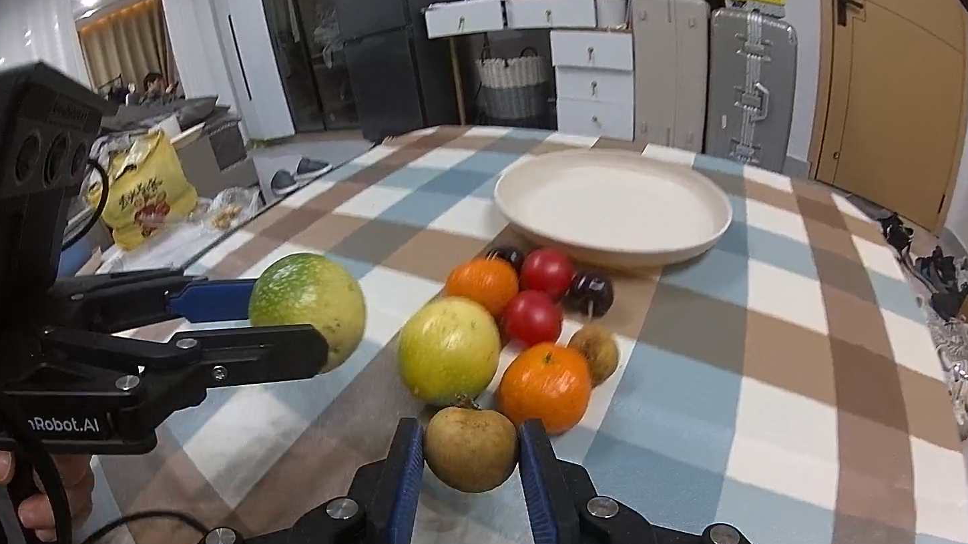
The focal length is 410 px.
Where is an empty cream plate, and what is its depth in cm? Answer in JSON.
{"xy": [614, 207], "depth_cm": 32.6}
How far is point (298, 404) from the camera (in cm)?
21.3
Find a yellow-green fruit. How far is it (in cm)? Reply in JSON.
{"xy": [448, 351], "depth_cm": 17.1}
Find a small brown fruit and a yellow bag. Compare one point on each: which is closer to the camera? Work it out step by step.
Small brown fruit: at (472, 449), depth ≈ 10.9 cm
Yellow bag: at (143, 191), depth ≈ 65.4 cm
Depths: 10.9 < 65.4
Closer to the camera: small brown fruit
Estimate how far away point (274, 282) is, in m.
0.137
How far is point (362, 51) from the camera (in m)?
1.777
